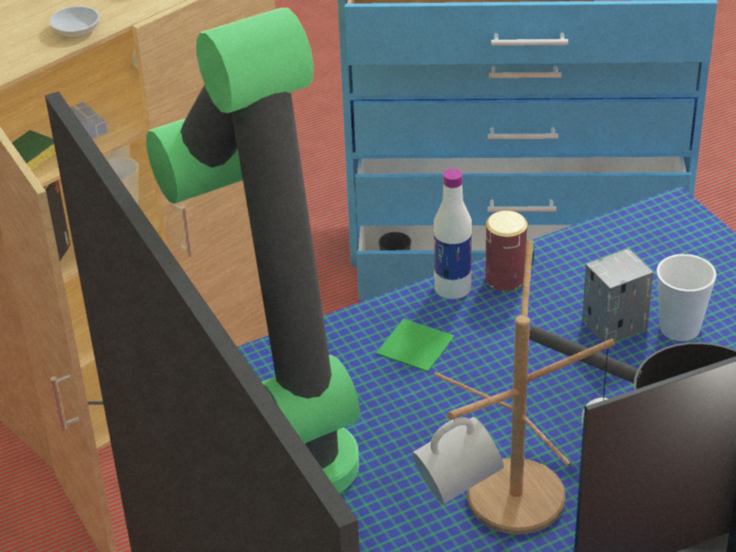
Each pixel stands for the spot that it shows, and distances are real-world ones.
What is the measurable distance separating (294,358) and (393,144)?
1508 millimetres

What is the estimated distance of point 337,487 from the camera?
2.310 m

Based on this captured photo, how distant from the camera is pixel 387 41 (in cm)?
331.7

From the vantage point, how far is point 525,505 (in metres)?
2.275

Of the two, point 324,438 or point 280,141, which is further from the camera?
point 324,438

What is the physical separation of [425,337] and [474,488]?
34.4 centimetres

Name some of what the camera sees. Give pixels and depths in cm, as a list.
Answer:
- mug (458, 458): 208.4 cm
- bottle (452, 240): 257.2 cm

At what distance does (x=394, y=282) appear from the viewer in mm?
3720

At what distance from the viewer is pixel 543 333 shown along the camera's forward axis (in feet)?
7.755

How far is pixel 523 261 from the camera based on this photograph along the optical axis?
103.65 inches

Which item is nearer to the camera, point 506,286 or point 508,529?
point 508,529

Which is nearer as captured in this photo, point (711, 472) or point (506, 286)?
point (711, 472)

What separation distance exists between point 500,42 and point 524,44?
4.8cm

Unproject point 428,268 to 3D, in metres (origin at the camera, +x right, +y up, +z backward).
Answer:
(0.139, 0.017, -3.690)

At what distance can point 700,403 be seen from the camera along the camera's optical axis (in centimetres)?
192.2

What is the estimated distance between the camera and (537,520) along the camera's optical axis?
2.252m

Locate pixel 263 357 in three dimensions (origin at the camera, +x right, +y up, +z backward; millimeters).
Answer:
(-166, -129, -2554)

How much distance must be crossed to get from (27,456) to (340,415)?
1.372m
